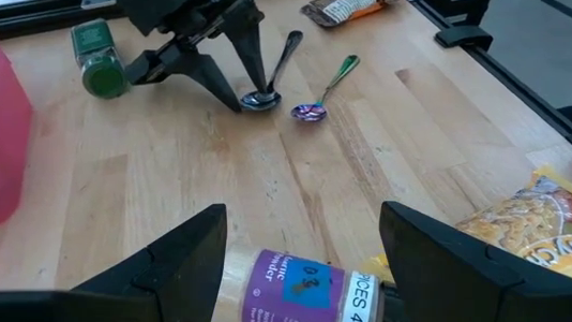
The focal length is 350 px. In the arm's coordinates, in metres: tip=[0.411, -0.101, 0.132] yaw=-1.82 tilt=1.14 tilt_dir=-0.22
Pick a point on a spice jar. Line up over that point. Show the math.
Spice jar: at (306, 294)
Where the gripper would land: (302, 318)
Offset right in the picture ≈ 0.003 m
Offset up in the picture ≈ 0.011 m
Picture right, in the arm's axes = (cos(yaw), sin(yaw)) = (cos(-1.82), sin(-1.82)) = (-0.247, -0.969)
Picture up, in the arm's axes = (-sin(yaw), cos(yaw)) = (0.969, -0.247)
Move = offset right × picture right + offset up × picture up = 0.003 × (-0.247, -0.969) + 0.011 × (0.969, -0.247) = (0.010, -0.006) m
Target = tip + move = (0.411, -0.101) + (0.010, -0.006) = (0.421, -0.107) m
Length of the move = √(0.010² + (-0.006)²) = 0.012 m
Lined up before the move (within 0.02 m)? 0.012 < 0.02, so yes
